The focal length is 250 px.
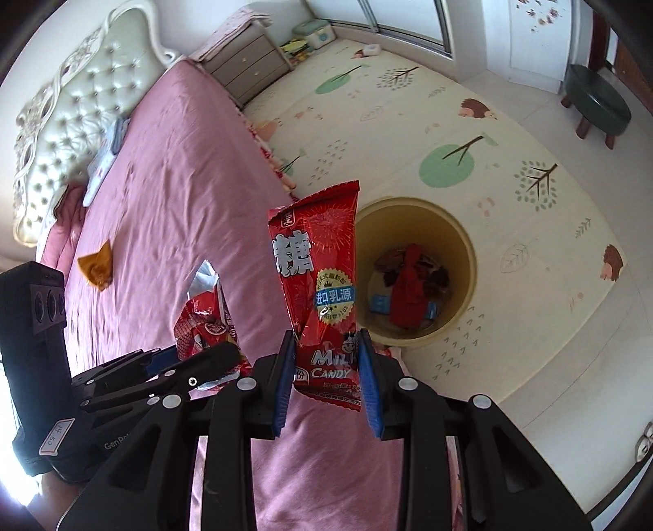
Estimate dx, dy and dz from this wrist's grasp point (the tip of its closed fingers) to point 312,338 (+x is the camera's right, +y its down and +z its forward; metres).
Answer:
(-0.007, -0.008, -0.020)

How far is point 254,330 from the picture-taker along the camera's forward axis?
251mm

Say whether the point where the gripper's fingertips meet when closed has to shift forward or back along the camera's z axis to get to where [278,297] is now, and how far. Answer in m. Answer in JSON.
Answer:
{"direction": "forward", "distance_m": 0.139}

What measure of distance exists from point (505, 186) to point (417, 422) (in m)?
0.844

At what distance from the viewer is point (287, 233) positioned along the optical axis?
11.8 cm

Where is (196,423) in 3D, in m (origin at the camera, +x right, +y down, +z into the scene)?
(-0.041, 0.048, 0.062)

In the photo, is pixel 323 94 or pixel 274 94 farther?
pixel 274 94

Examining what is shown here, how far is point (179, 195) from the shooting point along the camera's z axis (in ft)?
1.209

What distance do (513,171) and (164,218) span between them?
971mm

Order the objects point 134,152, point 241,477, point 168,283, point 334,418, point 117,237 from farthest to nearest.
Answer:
1. point 134,152
2. point 117,237
3. point 168,283
4. point 334,418
5. point 241,477

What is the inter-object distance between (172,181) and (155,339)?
0.293 m

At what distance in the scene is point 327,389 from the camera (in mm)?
112

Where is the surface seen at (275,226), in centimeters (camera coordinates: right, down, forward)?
(-2.4, -2.3, 11.9)

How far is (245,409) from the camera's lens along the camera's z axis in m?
0.068

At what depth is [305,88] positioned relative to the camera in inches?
42.69

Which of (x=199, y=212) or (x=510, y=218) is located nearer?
(x=199, y=212)

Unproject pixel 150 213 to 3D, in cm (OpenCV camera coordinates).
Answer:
(-35.1, -12.3, 40.3)

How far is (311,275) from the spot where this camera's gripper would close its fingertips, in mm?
39

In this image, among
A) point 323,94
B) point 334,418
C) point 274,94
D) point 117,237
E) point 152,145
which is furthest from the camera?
point 274,94

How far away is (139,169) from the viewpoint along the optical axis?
541 millimetres

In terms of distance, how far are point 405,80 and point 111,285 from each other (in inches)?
52.68

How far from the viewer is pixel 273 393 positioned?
76 mm

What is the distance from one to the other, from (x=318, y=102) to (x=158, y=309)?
114.1cm

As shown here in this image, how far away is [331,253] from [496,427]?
9.5 centimetres

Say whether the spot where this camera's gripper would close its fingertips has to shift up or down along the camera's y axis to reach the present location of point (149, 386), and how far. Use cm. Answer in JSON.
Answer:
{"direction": "down", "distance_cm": 2.0}

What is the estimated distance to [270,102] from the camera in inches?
45.73

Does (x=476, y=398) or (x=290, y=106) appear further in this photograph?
(x=290, y=106)
